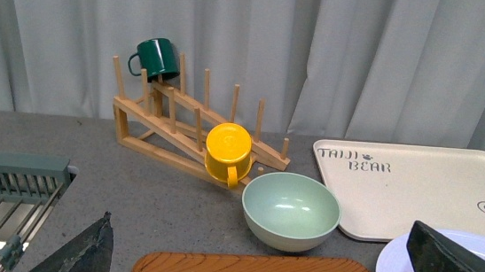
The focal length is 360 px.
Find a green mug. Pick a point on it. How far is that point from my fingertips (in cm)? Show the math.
Where the fingertips would meet: pixel (260, 230), depth ≈ 10.2 cm
Green mug: pixel (156, 57), depth ≈ 67.8 cm
Ahead = object depth - fingertip depth = 67.8 - 10.2 = 57.6 cm
Right of the fingertips ≈ -14.2 cm
Down from the fingertips ≈ -22.8 cm
Distance = √(ahead² + right² + down²) = √(57.6² + (-14.2)² + (-22.8)²) = 63.6 cm
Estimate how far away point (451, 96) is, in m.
0.709
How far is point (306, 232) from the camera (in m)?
0.517
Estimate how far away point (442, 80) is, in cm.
69.2
